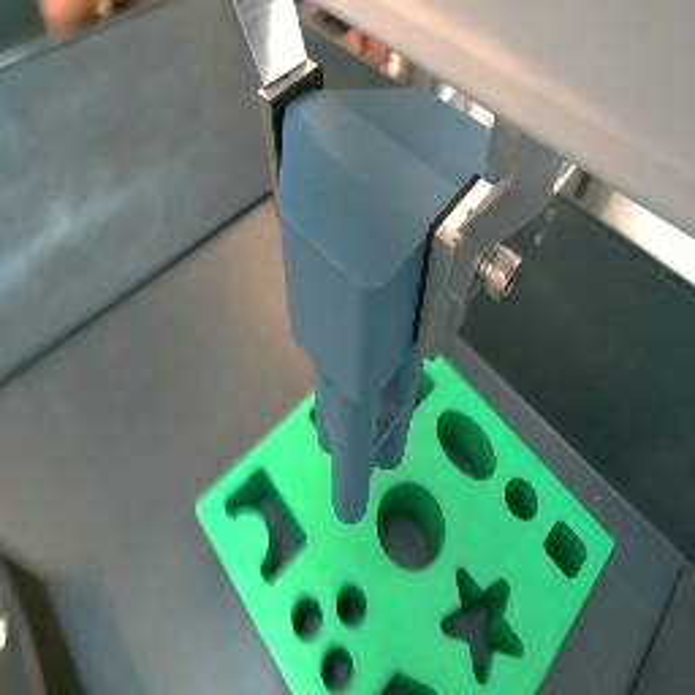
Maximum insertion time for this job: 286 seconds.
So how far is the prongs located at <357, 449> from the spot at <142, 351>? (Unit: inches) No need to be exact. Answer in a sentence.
A straight line from the prongs located at <357, 449> to the spot at <142, 351> would be 14 inches long.
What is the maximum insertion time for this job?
The maximum insertion time is 286 seconds.
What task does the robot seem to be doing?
It seems to be fitting a held peg piece into a matching set of holes in a board.
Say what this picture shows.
A gripper is holding a blue pronged piece above a green board full of shaped holes inside a grey bin.
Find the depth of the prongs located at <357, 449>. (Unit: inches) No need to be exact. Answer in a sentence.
The prongs located at <357, 449> appear at a camera distance of 7 inches.
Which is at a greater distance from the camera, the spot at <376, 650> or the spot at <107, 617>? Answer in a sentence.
When the spot at <376, 650> and the spot at <107, 617> are compared by camera distance, the farther is the spot at <107, 617>.
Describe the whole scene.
A gripper with metal fingers holds a blue block that has round prongs pointing down. Below it, a green board with cutouts of various shapes, including a star and several circles, lies on a dark grey surface. Grey walls rise around the work area.
